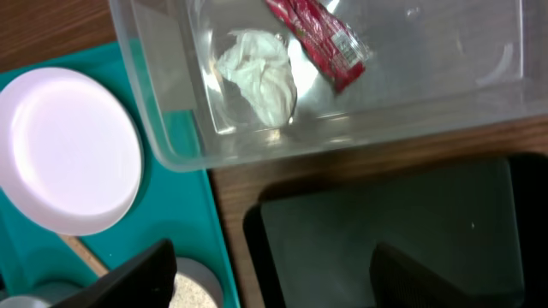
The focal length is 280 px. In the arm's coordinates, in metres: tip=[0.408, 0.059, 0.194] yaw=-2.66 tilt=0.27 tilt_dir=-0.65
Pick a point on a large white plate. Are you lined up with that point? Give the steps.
Large white plate: pixel (71, 153)
Going straight down, the gripper lands at: (294, 151)
Gap right in the picture ≈ -0.255 m
Gap up in the picture ≈ -0.009 m
Picture right, in the arm's axes = (cos(yaw), sin(yaw)) = (cos(-2.66), sin(-2.66)) = (-0.886, -0.463)
Picture up, in the arm's axes = (-sin(yaw), cos(yaw)) = (0.463, -0.886)
Move = gap right × picture right + gap up × picture up = -0.255 × (-0.886, -0.463) + (-0.009) × (0.463, -0.886) = (0.222, 0.126) m
Target = tip + move = (0.408, 0.059) + (0.222, 0.126) = (0.630, 0.185) m
Length of the move = √(0.222² + 0.126²) = 0.255 m
Lined up (within 0.02 m)? 0.255 ≥ 0.02, so no
